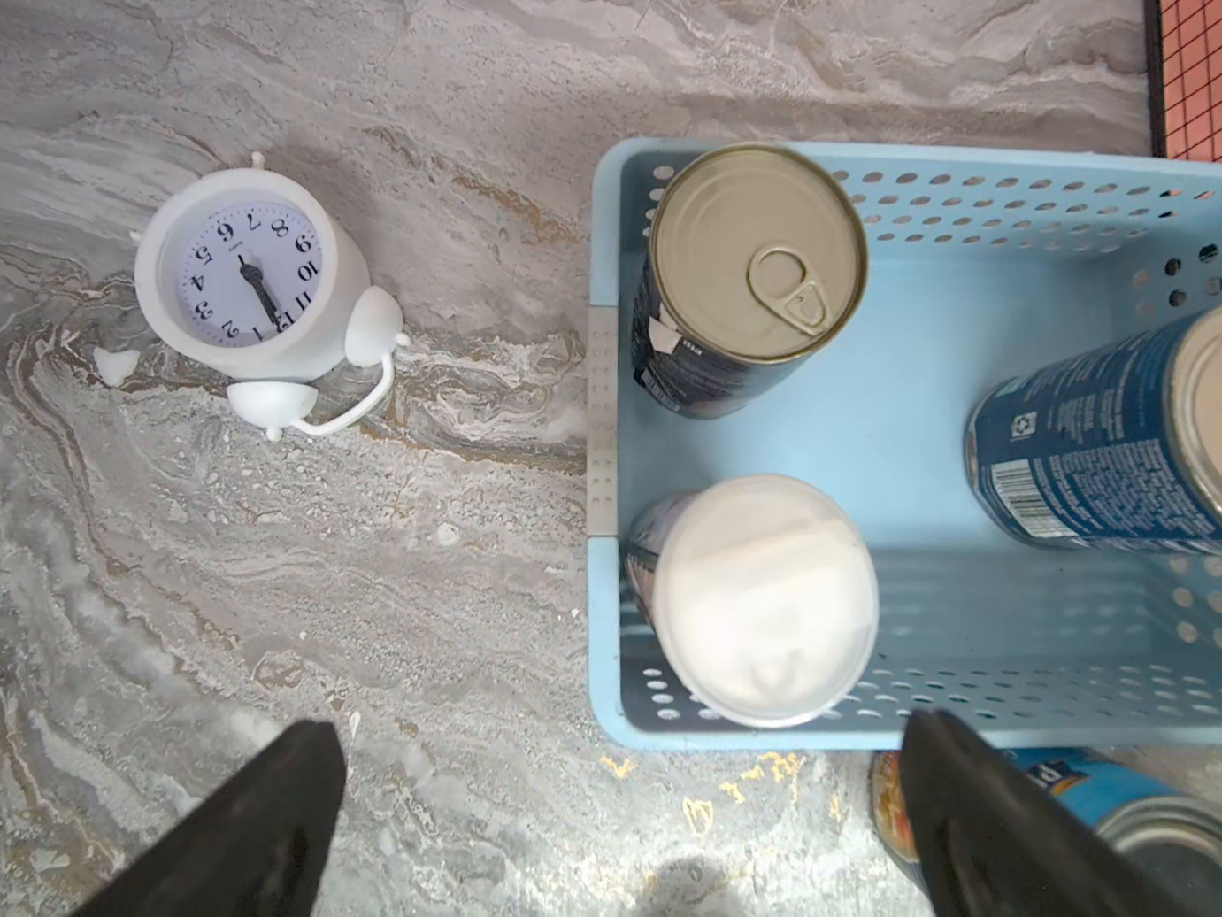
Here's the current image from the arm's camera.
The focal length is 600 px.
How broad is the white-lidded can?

65 mm.

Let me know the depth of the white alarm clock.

271 mm.

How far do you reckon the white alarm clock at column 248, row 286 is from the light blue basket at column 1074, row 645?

424 mm.

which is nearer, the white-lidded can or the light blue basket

The white-lidded can.

